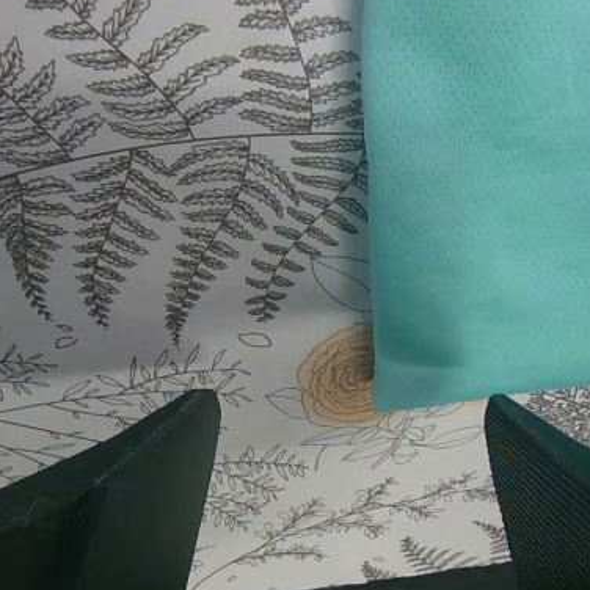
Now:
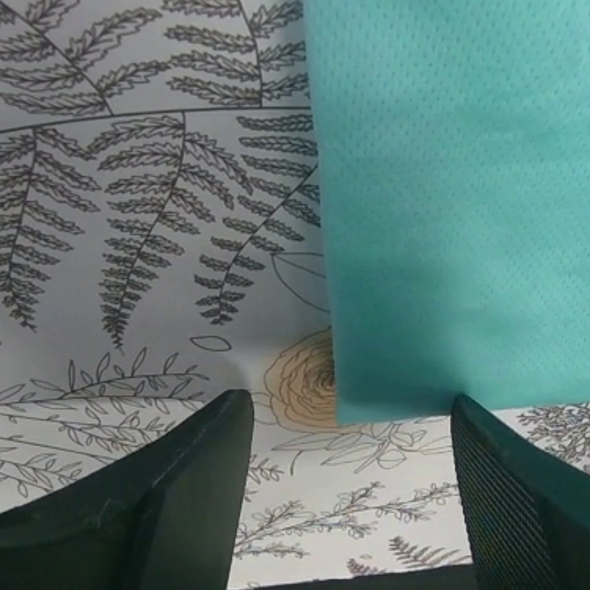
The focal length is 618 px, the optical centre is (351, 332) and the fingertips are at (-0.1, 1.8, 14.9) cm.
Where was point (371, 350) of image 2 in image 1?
[405, 340]
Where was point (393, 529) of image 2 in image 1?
[404, 528]
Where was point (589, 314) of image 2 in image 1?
[584, 302]
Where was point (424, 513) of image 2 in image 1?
[432, 511]
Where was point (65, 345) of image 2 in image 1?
[130, 343]
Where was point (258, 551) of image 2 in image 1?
[280, 553]
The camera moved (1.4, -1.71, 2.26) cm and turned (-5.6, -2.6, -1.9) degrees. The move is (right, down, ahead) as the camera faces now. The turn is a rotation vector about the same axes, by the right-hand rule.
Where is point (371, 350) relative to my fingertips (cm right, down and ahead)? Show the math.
In image 1: (405, 340)
Lens distortion: small
Corrected for the turn = (405, 340) rotated by (5.6, 2.6, 1.9) degrees = (434, 282)
Shift in y = 282 − 350 = -68 px
Pixels from centre = 282 − 332 = -50 px
Depth = (focal length × move down − pixels from centre × move ahead) / shift = (618 × (-1.71) − (-50) × 2.26) / (-68) = (-1056.78 − (-113)) / (-68) = -943.78 / (-68) = 13.9 cm
Right of the camera = (x − centre x) × depth / focal length = (371 − 351) × 13.9 / 618 = 0.4 cm
Down from the camera = (y − centre y) × depth / focal length = (350 − 332) × 13.9 / 618 = 0.4 cm
From the fingertips = (right, down, depth) − fingertips = (0.4, 0.4, 13.9) − (-0.1, 1.8, 14.9) = (0.5, -1.4, -1.0) cm
Between the fingers? maybe
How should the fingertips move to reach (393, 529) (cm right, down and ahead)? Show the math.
In image 1: (404, 528)
Lens distortion: small
Corrected for the turn = (404, 528) rotated by (5.6, 2.6, 1.9) degrees = (425, 466)
Shift in y = 466 − 529 = -63 px
Pixels from centre = 466 − 332 = 134 px
Depth = (focal length × move down − pixels from centre × move ahead) / shift = (618 × (-1.71) − 134 × 2.26) / (-63) = (-1056.78 − 302.84) / (-63) = -1359.62 / (-63) = 21.6 cm
Right of the camera = (x − centre x) × depth / focal length = (393 − 351) × 21.6 / 618 = 1.5 cm
Down from the camera = (y − centre y) × depth / focal length = (529 − 332) × 21.6 / 618 = 6.9 cm
From the fingertips = (right, down, depth) − fingertips = (1.5, 6.9, 21.6) − (-0.1, 1.8, 14.9) = (1.6, 5.1, 6.7) cm
Between the fingers? no
